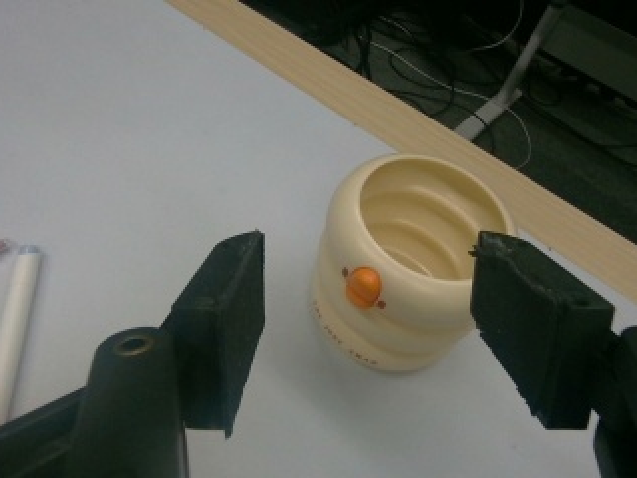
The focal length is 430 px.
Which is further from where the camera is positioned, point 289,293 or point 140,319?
point 289,293

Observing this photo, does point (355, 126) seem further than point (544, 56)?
No

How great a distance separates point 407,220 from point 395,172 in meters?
0.040

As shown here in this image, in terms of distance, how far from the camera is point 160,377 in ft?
0.200

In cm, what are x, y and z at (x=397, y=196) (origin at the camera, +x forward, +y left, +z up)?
(26.0, -4.8, 2.6)

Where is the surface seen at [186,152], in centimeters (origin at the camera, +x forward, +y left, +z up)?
(34.7, 10.5, 6.9)

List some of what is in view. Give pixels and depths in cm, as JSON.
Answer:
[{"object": "cup", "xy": [401, 273], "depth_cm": 19.3}]

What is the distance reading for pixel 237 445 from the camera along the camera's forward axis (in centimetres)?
23.1

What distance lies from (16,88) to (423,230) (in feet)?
1.129

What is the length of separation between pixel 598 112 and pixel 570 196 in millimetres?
571

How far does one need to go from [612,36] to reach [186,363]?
5.233ft

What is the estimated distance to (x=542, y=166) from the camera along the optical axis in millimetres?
1438

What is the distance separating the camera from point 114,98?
0.369 meters

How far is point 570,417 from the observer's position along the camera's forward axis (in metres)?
0.074

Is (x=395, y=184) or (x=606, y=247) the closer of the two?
(x=395, y=184)

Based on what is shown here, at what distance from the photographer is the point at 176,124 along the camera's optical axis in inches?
14.28

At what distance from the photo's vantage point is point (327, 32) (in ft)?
5.364

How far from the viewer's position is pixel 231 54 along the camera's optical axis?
0.433 m
